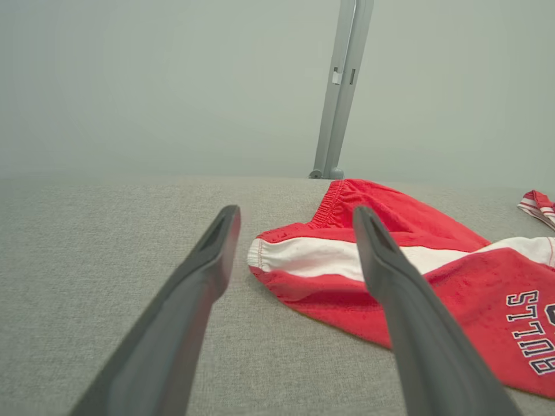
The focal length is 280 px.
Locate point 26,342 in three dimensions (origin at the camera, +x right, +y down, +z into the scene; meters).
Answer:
(-0.161, 0.087, 0.181)

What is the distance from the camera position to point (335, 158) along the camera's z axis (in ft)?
2.401

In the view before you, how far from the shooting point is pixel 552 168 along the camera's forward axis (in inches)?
32.39

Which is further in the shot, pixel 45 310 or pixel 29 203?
pixel 29 203

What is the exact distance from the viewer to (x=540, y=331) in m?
0.195

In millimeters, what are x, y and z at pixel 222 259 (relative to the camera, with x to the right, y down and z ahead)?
(-16, 16, 87)

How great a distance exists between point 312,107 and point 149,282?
0.548 metres

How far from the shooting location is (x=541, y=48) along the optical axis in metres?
0.625

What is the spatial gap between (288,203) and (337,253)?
0.138m

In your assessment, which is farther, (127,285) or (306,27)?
(306,27)

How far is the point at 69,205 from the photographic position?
303mm

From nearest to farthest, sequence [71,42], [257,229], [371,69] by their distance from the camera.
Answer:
1. [257,229]
2. [71,42]
3. [371,69]

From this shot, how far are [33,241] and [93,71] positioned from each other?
448mm

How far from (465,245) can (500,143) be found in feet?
2.382

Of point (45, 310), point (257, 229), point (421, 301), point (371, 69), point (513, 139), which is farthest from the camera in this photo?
point (513, 139)

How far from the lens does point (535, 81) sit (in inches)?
26.32

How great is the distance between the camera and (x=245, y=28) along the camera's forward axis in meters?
0.549

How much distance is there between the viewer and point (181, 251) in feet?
0.852

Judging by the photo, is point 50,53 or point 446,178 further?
point 446,178

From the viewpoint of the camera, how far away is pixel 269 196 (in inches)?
14.11

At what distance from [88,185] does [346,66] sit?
21.71 inches

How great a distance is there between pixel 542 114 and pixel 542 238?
2.425ft

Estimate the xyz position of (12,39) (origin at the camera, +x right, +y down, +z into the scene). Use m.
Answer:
(-0.494, -0.314, 0.501)
